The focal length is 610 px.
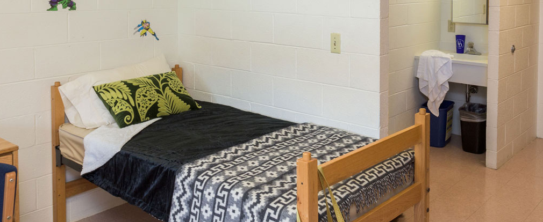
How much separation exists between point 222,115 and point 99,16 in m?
0.94

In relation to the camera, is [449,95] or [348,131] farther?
[449,95]

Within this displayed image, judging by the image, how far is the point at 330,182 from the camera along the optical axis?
7.01 feet

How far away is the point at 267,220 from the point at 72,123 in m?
1.72

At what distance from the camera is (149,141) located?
315 centimetres

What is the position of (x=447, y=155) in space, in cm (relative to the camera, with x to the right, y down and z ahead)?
(144, 37, 492)

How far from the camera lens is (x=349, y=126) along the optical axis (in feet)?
10.8

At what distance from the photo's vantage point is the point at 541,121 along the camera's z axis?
530 cm

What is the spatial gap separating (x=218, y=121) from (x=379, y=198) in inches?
49.8

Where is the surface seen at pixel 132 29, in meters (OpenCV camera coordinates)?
(-0.86, -0.51, 3.88)

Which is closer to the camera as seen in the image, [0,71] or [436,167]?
[0,71]

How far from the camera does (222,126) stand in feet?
11.1

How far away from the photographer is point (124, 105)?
136 inches

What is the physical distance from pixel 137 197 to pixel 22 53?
109 cm

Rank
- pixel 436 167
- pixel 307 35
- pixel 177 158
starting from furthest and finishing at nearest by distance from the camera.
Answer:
pixel 436 167, pixel 307 35, pixel 177 158

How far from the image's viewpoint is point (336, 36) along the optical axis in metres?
3.26

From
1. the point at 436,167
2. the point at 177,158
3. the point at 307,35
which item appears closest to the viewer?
the point at 177,158

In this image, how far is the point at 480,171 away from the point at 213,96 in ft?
6.75

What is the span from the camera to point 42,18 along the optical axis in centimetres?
345

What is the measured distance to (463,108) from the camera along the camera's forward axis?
4995mm

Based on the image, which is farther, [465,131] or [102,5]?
[465,131]

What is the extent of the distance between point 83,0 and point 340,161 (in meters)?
2.13

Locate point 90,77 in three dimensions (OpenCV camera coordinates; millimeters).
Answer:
(-1029, -195, 3602)
